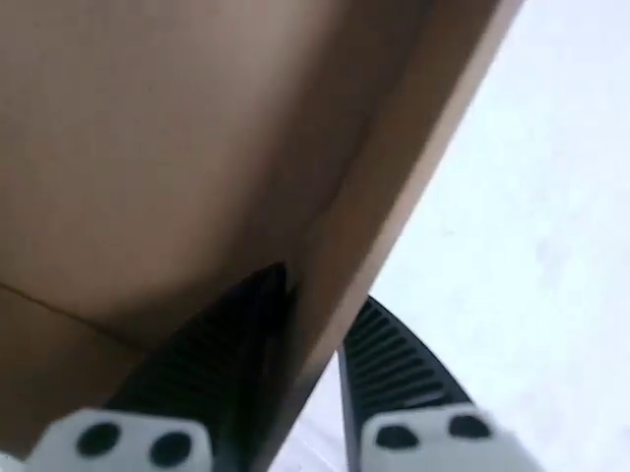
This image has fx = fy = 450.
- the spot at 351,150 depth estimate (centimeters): 13.5
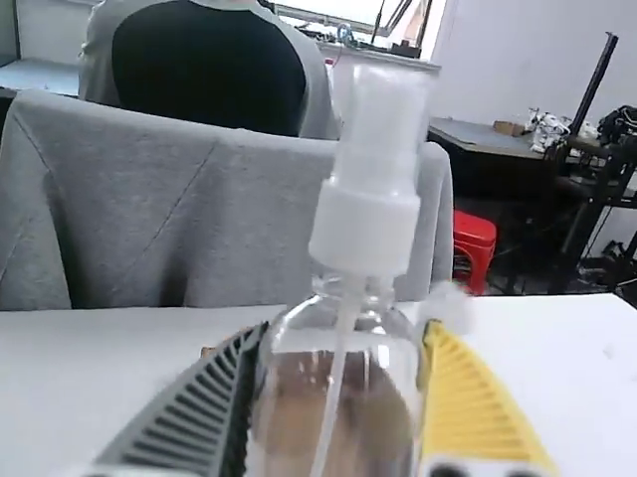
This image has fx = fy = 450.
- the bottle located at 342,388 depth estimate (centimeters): 9.8
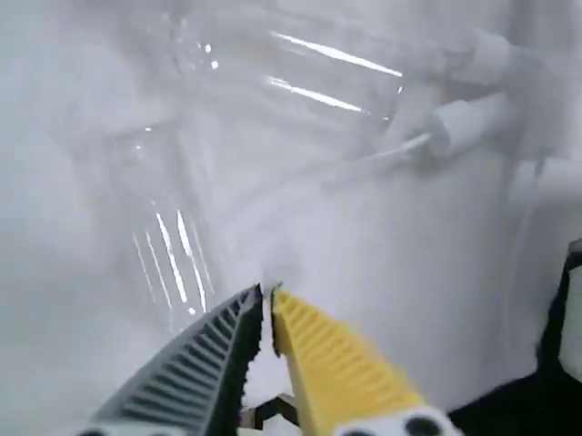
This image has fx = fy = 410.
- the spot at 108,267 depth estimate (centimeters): 20.7
